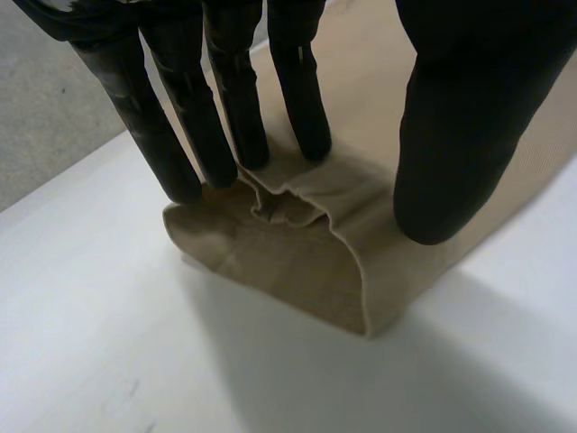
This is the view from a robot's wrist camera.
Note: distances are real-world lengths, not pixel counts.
The Euclidean distance from the point at (461, 378) to the point at (48, 146) measures 677 mm.
Of the two, the point at (84, 245) and the point at (54, 117), the one nearest the camera is the point at (84, 245).
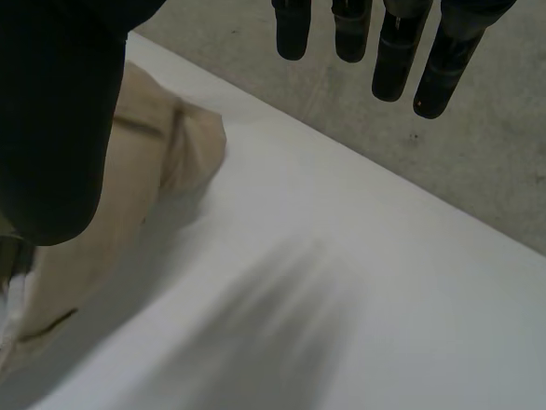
The Euclidean distance from the point at (227, 330) to the point at (291, 391) measures 61 mm.
Of the two, the point at (172, 23) and the point at (227, 330), the one nearest the camera is the point at (227, 330).
